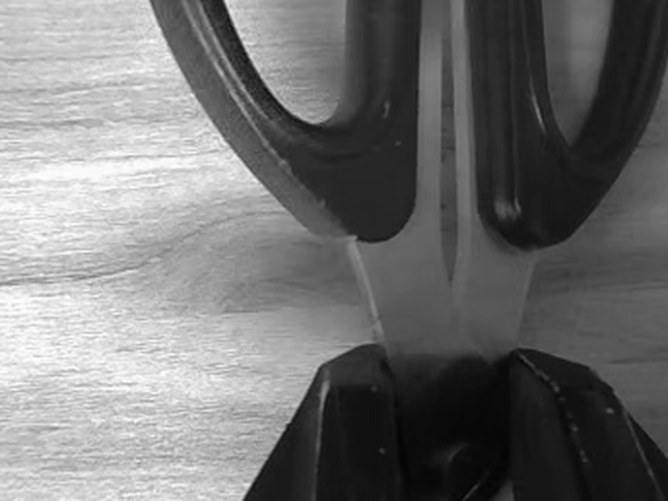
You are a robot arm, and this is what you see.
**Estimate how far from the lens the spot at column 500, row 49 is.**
95 millimeters.

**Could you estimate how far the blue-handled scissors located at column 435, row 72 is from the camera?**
94 millimeters.

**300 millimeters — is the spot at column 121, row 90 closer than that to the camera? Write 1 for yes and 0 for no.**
1

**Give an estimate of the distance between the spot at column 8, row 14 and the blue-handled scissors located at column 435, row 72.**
72 millimeters.

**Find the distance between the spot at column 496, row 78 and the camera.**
94 millimeters.

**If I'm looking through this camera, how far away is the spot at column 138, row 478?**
113 millimeters.

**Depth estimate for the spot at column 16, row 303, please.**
118 millimeters.

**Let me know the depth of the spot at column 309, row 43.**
121 millimeters.

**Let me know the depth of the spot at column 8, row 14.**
126 millimeters.

